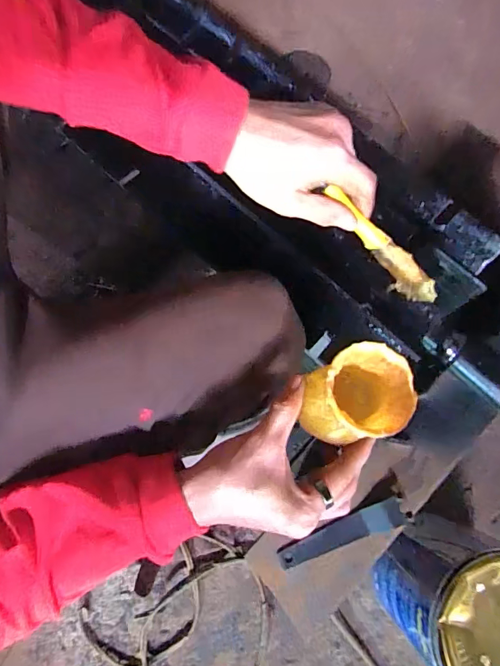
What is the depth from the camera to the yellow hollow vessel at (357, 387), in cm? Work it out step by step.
Edges: (303, 395), (417, 395)
Real size parallel to the image plane ~ 8.0 cm
Apparent size = 417 - 303 = 114 px
Focal length ~ 420 px
Distance from the camera = focal length * real size / apparent size = 420 * 8.0 / 114 = 29.5 cm
